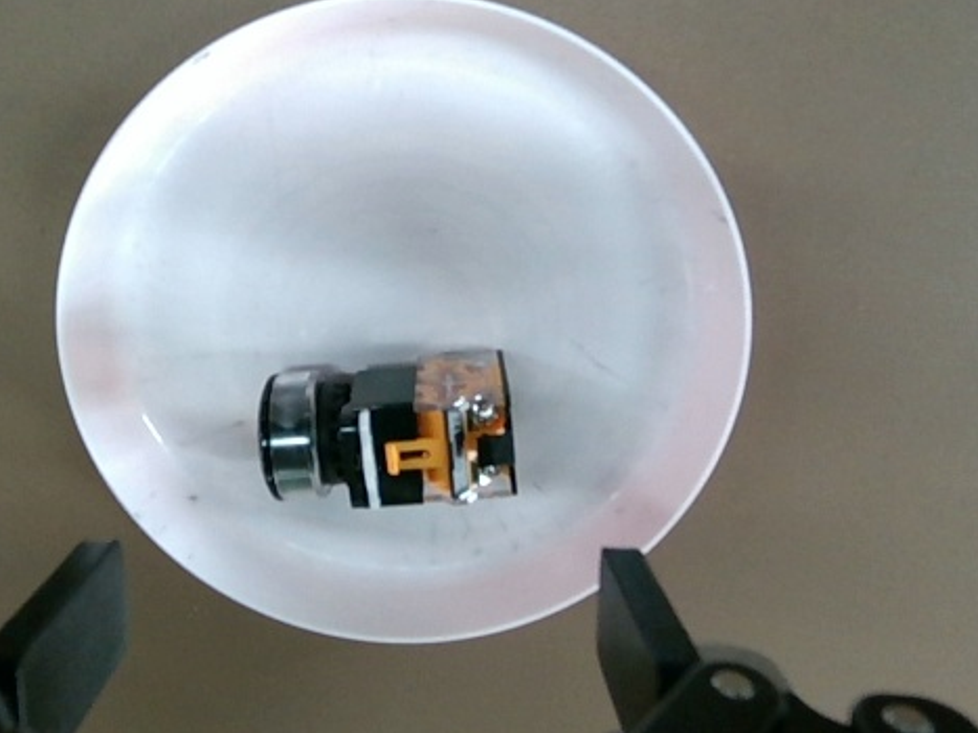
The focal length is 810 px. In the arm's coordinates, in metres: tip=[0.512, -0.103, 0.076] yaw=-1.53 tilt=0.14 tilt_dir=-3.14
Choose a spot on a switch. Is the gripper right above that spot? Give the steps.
Switch: at (392, 436)
Spot straight below the gripper: (378, 464)
Offset right in the image ≈ 0.003 m
Offset up in the image ≈ 0.007 m
Image right, in the arm's axes = (cos(yaw), sin(yaw)) = (cos(-1.53), sin(-1.53)) = (0.041, -0.999)
Image up, in the arm's axes = (-sin(yaw), cos(yaw)) = (0.999, 0.041)
Move = offset right × image right + offset up × image up = 0.003 × (0.041, -0.999) + 0.007 × (0.999, 0.041) = (0.007, -0.003) m
New position = tip + move = (0.512, -0.103) + (0.007, -0.003) = (0.519, -0.106) m
Distance to move = √(0.007² + (-0.003)²) = 0.008 m
Lined up (within 0.02 m)? 0.008 < 0.02, so yes
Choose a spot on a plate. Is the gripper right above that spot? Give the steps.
Plate: at (398, 166)
Spot straight below the gripper: (378, 464)
Offset right in the image ≈ 0.005 m
Offset up in the image ≈ 0.071 m
Image right, in the arm's axes = (cos(yaw), sin(yaw)) = (cos(-1.53), sin(-1.53)) = (0.041, -0.999)
Image up, in the arm's axes = (-sin(yaw), cos(yaw)) = (0.999, 0.041)
Move = offset right × image right + offset up × image up = 0.005 × (0.041, -0.999) + 0.071 × (0.999, 0.041) = (0.071, -0.002) m
New position = tip + move = (0.512, -0.103) + (0.071, -0.002) = (0.583, -0.105) m
Distance to move = √(0.071² + (-0.002)²) = 0.071 m
Lined up (within 0.02 m)? 0.071 ≥ 0.02, so no
